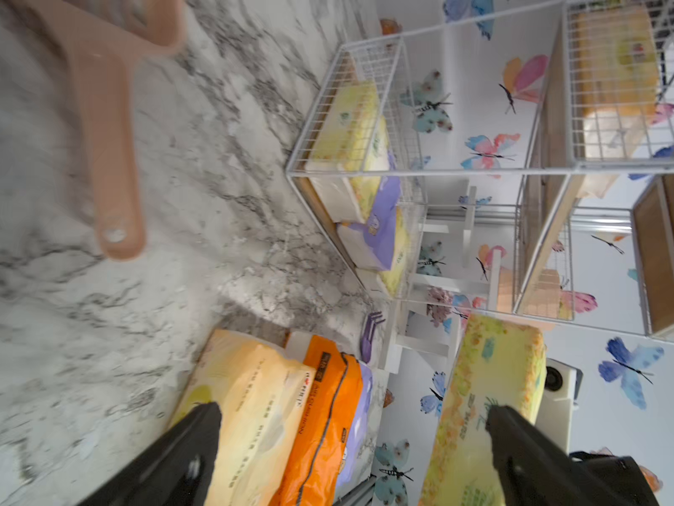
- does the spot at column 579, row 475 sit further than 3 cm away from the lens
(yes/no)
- yes
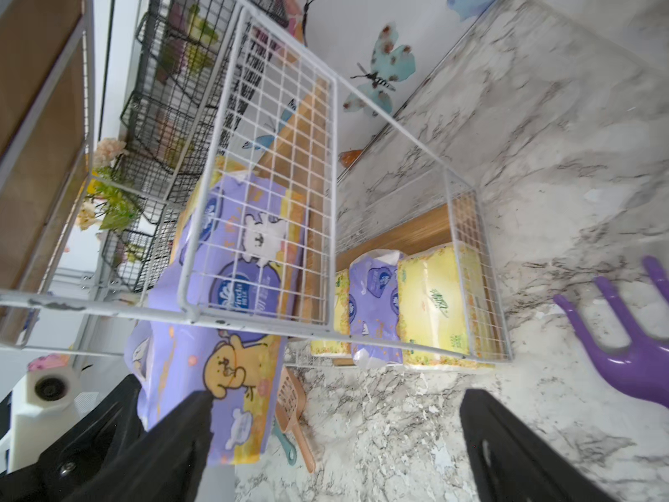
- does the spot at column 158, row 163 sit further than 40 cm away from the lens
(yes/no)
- yes
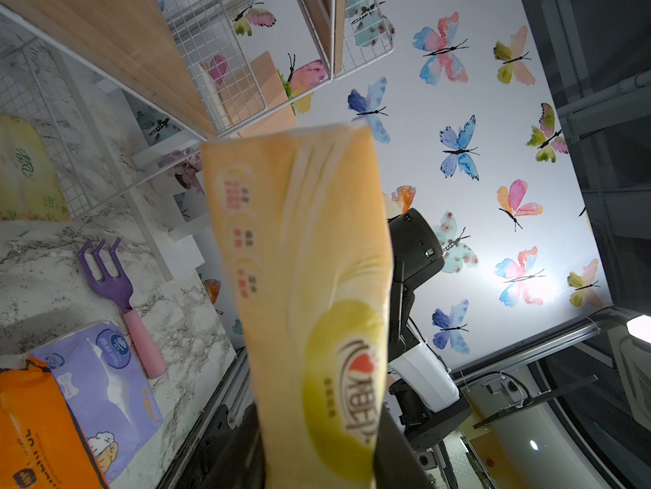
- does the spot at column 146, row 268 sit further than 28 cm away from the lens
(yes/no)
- yes
